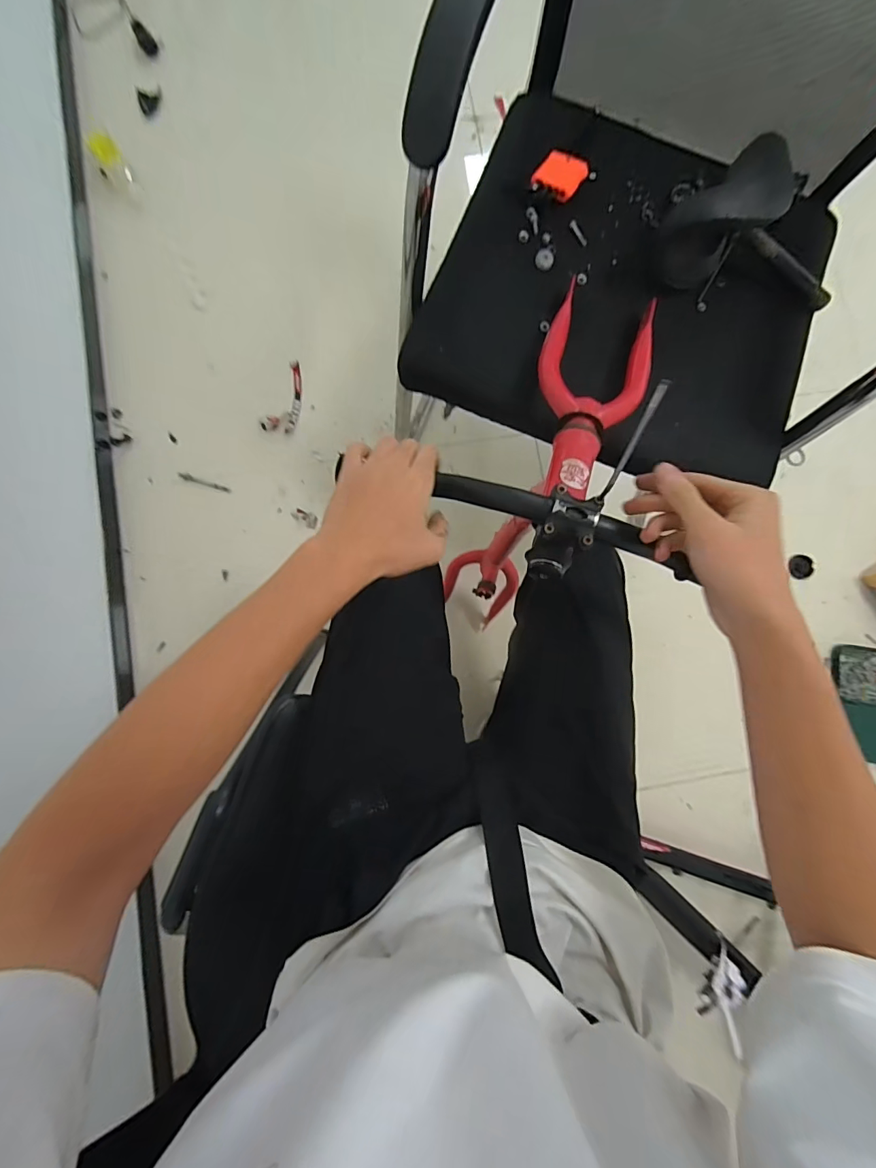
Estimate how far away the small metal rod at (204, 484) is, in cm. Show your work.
Edges: (177, 475), (231, 490)
True span ≈ 12.0 cm
Span in the image = √((231 − 177)² + (490 − 475)²) = 56 px
Focal length ≈ 450 px
Depth = focal length × true span ÷ span in the image = 450 × 12.0 ÷ 56 = 96.4 cm
